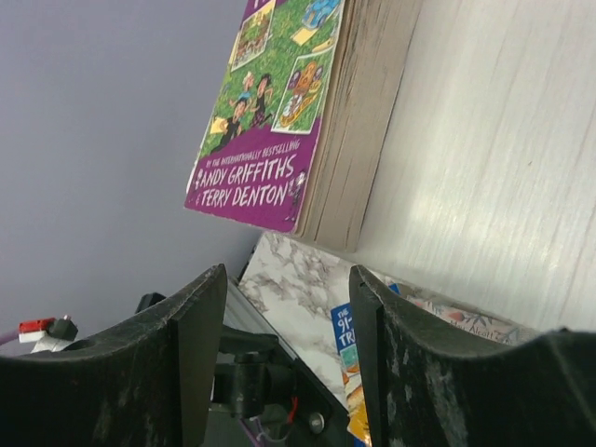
Determine whether the gripper is lined up with the purple Treehouse book at (x=249, y=177) to a tolerance of 0.36 inches. No.
How far forward, along the gripper's axis, is the purple Treehouse book at (x=249, y=177) from the tips of the jaws? 2.2 inches ahead.
